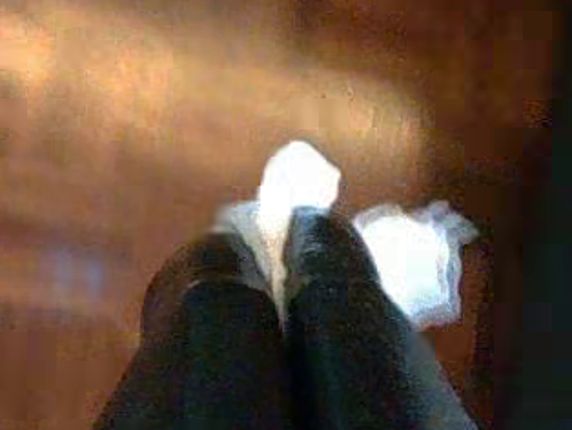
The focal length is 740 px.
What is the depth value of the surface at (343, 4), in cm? 70.1 centimetres
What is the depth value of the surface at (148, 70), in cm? 65.2 centimetres
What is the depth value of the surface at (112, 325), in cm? 65.0 centimetres
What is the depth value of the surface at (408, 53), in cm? 72.8 centimetres
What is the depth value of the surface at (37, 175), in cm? 63.2 centimetres
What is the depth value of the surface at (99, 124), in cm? 64.5 centimetres
